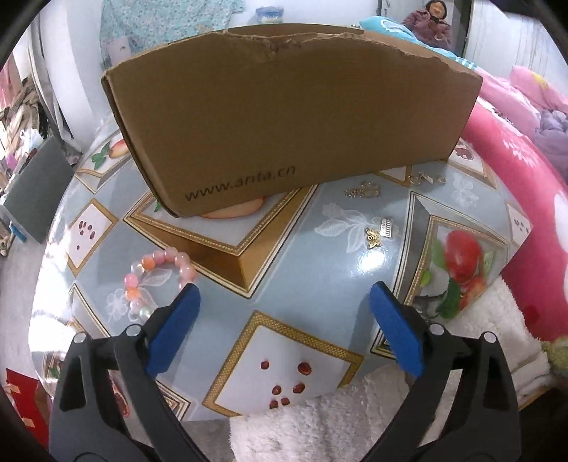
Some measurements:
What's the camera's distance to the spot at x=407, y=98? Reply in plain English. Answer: The spot at x=407, y=98 is at a depth of 11.6 cm.
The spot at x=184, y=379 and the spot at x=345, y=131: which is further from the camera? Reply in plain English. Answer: Looking at the spot at x=184, y=379 and the spot at x=345, y=131, the one further back is the spot at x=345, y=131.
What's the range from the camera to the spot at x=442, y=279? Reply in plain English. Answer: The camera is separated from the spot at x=442, y=279 by 11.7 cm.
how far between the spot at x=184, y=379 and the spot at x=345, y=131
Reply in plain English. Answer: Going straight from the spot at x=184, y=379 to the spot at x=345, y=131 covers 17.8 cm.
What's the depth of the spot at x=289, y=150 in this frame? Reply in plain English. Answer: Looking through the camera, the spot at x=289, y=150 is about 12.9 cm away.
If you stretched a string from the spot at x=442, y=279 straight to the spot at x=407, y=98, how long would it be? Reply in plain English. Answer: The spot at x=442, y=279 and the spot at x=407, y=98 are 12.7 cm apart.
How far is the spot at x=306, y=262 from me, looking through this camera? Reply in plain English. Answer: From the lens, the spot at x=306, y=262 is about 12.8 cm away.
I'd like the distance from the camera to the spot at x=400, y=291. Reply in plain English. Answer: The camera is separated from the spot at x=400, y=291 by 11.5 cm.
